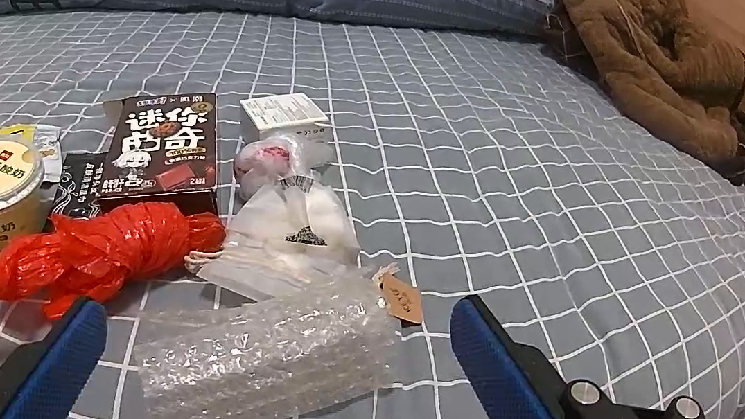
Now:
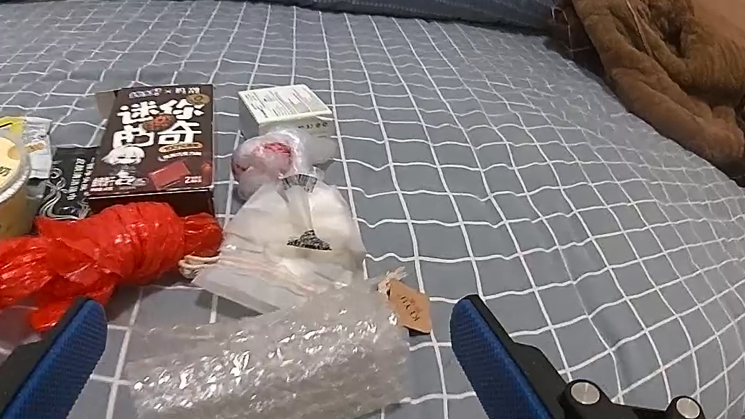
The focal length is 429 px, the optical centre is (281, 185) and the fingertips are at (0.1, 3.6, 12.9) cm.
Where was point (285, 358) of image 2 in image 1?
[281, 339]
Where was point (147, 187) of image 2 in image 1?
[154, 188]
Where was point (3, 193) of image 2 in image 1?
[18, 194]
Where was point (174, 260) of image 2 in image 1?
[179, 255]
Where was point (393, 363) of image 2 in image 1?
[382, 344]
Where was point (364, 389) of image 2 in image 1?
[355, 369]
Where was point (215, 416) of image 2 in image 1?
[217, 393]
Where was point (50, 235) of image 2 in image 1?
[65, 230]
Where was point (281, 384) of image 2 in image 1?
[278, 363]
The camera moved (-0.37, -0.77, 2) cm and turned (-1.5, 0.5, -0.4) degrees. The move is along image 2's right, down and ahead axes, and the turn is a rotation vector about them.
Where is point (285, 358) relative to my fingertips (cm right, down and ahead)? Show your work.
Same point in image 1: (281, 339)
Lens distortion: too large to triangulate
Depth: about 19.0 cm
Right of the camera: about 0.2 cm
Down from the camera: about 8.2 cm
From the fingertips = (right, down, depth) - fingertips = (0.2, 8.2, 19.0) - (0.1, 3.6, 12.9) = (0.1, 4.6, 6.1) cm
Would the fingertips close on that exact spot? no
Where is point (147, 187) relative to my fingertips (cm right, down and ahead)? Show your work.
Same point in image 1: (154, 188)
Lens distortion: small
Without the rotation = (154, 188) rotated by (1.5, -0.5, 0.4) degrees = (150, 176)
Shift in y = 176 - 187 = -11 px
Pixels from centre = 176 - 185 = -9 px
Depth = (focal length * move down - pixels from centre * move ahead) / shift = (429 * (-0.77) - (-9) * 2) / (-11) = (-330.33 - (-18)) / (-11) = -312.33 / (-11) = 28.4 cm
Right of the camera: about -9.2 cm
Down from the camera: about 0.2 cm
From the fingertips = (right, down, depth) - fingertips = (-9.2, 0.2, 28.4) - (0.1, 3.6, 12.9) = (-9.3, -3.4, 15.5) cm
Would the fingertips close on that exact spot? no
